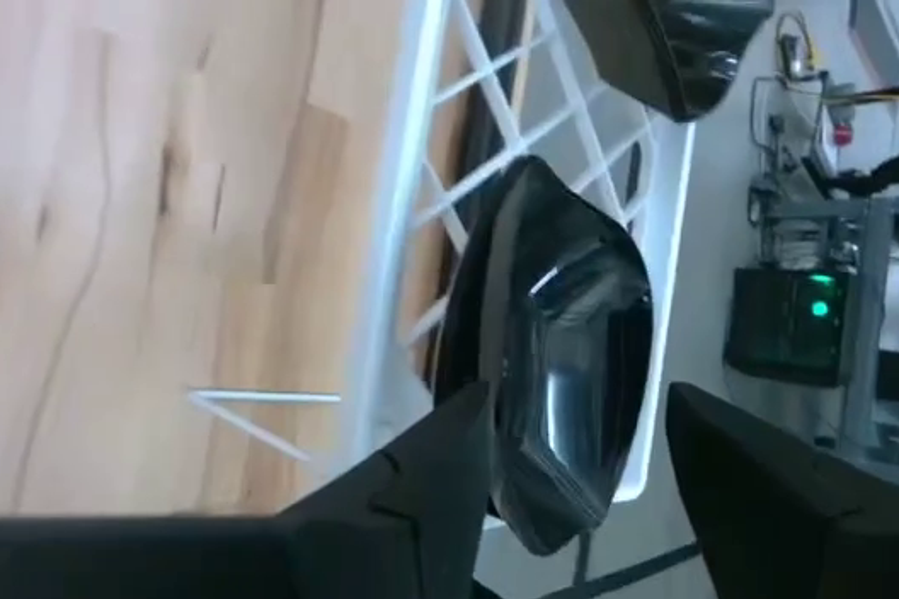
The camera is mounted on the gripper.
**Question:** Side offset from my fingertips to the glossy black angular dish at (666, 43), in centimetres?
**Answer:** 2.9 cm to the right.

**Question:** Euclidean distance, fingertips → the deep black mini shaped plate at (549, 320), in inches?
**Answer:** ~1.5 in.

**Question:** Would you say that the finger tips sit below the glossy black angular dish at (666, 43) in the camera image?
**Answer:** Yes.

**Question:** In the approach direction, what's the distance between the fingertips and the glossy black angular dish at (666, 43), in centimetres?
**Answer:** ~8.2 cm.

